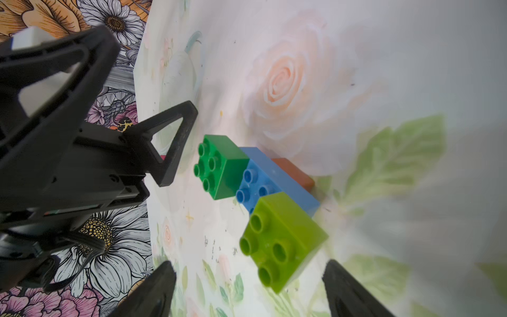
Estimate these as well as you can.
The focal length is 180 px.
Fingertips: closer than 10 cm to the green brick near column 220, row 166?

yes

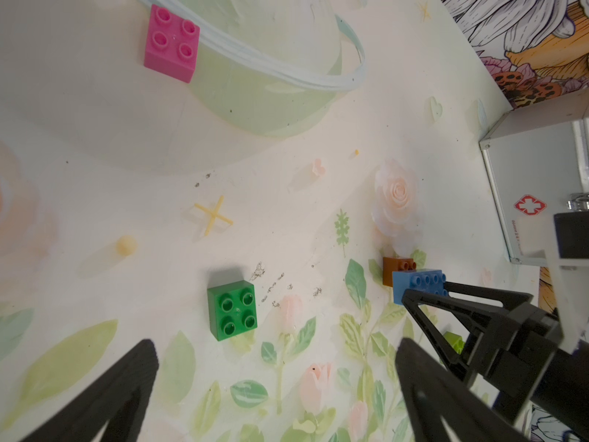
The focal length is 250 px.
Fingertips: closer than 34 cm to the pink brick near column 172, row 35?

yes

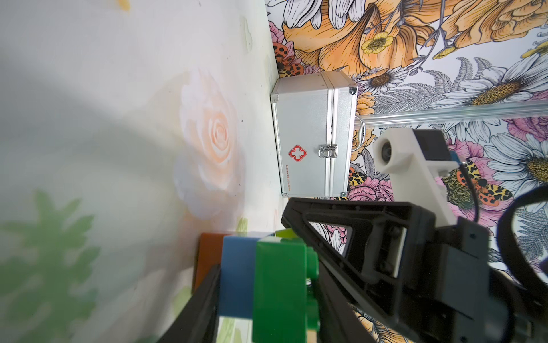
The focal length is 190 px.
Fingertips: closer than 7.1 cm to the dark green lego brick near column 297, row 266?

yes

